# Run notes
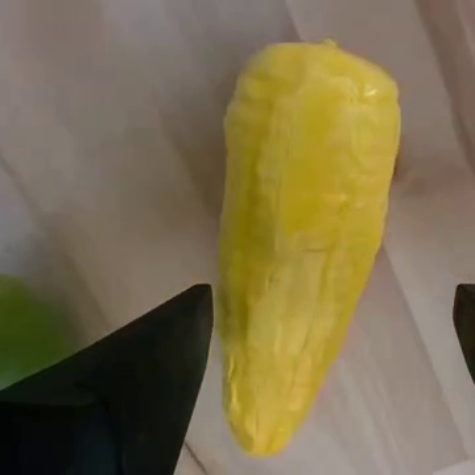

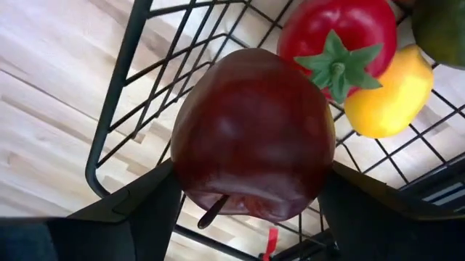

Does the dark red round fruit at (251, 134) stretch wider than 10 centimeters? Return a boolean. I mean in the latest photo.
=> false
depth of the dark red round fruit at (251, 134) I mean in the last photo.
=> approximately 7.5 centimeters
